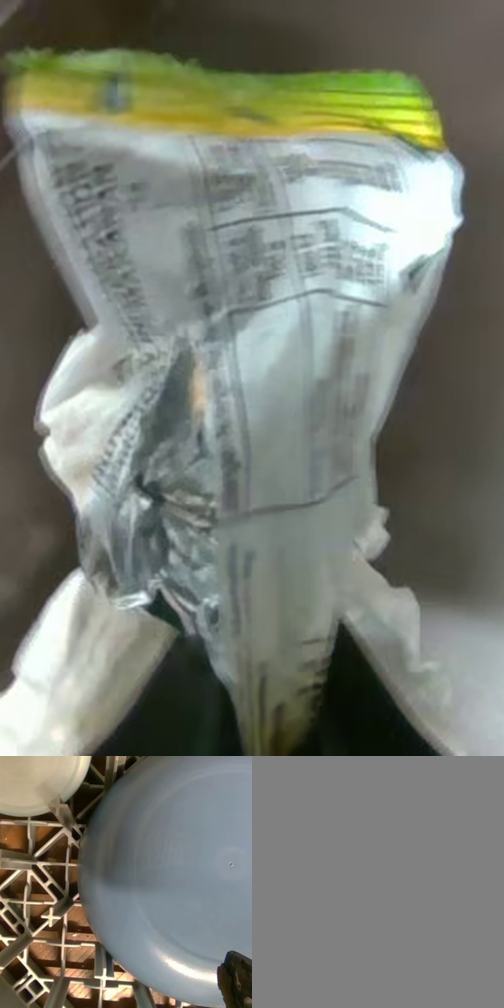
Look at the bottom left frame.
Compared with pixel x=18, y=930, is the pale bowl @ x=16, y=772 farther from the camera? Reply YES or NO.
NO
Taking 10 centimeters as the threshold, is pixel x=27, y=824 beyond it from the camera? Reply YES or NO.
YES
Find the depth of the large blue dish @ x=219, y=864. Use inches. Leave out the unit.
6.5
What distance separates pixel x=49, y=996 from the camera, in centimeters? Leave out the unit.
20.1
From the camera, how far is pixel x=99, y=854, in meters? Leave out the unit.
0.170
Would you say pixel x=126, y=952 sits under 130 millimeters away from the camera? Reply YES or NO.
NO
